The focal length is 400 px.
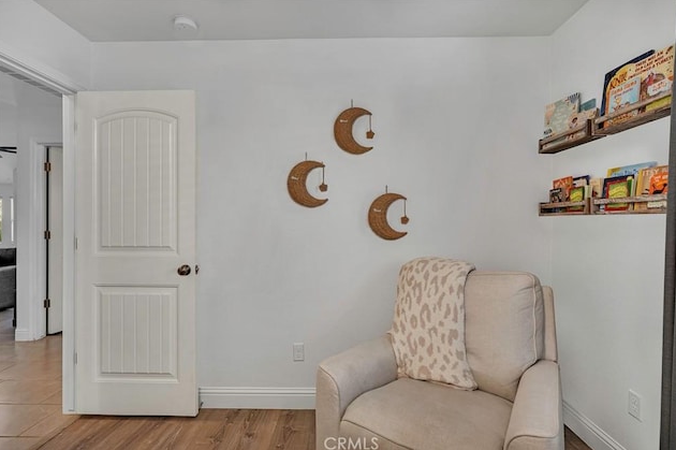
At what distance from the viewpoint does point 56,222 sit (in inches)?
170

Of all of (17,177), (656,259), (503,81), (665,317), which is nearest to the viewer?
(665,317)

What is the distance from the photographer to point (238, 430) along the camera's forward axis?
2.34m

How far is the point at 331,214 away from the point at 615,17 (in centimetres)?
182

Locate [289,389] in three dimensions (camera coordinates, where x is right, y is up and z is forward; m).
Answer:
(-0.32, -1.07, 2.61)

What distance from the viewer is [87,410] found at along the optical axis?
251cm

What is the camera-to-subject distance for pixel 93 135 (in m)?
2.50

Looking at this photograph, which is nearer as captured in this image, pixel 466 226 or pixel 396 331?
pixel 396 331

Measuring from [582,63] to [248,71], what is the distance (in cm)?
199

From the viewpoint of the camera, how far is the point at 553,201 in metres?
2.50

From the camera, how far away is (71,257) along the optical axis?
257cm

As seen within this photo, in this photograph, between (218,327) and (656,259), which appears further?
(218,327)

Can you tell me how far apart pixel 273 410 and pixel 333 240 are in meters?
1.17

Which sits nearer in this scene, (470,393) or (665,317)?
(665,317)

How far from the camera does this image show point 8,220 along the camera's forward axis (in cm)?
836

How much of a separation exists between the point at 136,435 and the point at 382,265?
5.74 feet

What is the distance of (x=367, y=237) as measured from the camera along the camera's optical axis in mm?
2611

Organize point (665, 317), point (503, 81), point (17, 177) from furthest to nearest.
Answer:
point (17, 177) → point (503, 81) → point (665, 317)

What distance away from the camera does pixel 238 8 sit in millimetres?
2227

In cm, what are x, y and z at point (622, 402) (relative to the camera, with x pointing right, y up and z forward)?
(136, -85, 191)

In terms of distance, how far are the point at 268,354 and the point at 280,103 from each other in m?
1.64

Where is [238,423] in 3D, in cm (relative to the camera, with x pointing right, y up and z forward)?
(-60, -120, 242)

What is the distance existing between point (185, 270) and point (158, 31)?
1.49 m
